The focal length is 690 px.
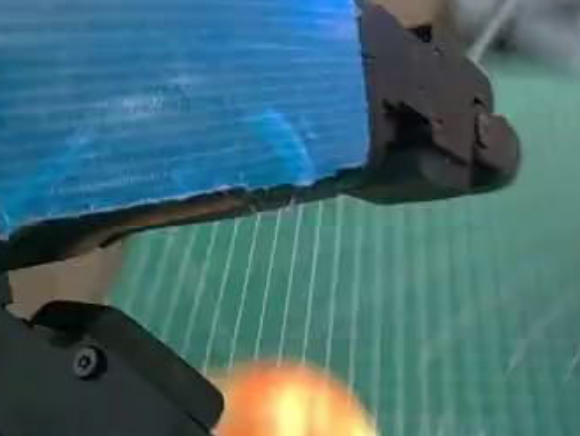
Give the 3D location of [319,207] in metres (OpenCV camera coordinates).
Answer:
(0.016, -0.005, 0.351)

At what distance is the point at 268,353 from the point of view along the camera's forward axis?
0.938 ft

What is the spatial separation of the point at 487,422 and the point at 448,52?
0.587ft

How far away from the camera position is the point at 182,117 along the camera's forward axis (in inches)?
2.69

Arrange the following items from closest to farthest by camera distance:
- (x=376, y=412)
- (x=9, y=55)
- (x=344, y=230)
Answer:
(x=9, y=55), (x=376, y=412), (x=344, y=230)

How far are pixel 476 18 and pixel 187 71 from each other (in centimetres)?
120.9

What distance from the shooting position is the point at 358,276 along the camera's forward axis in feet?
1.038

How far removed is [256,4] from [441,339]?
0.774 feet

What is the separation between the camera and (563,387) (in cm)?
26.5

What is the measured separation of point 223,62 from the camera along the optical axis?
0.232ft

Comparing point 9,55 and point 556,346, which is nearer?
point 9,55

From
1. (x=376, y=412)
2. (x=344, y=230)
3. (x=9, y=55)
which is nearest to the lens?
(x=9, y=55)

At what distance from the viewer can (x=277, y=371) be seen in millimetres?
230

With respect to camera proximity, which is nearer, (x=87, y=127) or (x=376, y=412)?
(x=87, y=127)

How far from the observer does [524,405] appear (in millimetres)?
260

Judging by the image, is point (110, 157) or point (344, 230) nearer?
point (110, 157)

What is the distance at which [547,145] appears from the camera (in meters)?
0.383

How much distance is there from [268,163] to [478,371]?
225mm

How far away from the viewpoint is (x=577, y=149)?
37.9 centimetres

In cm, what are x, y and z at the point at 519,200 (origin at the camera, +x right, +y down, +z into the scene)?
(11.9, -0.9, 35.0)

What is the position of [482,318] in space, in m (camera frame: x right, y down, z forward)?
(0.084, 0.044, 0.294)

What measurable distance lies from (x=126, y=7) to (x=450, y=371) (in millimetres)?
238

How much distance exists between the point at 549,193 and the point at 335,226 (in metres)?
0.115
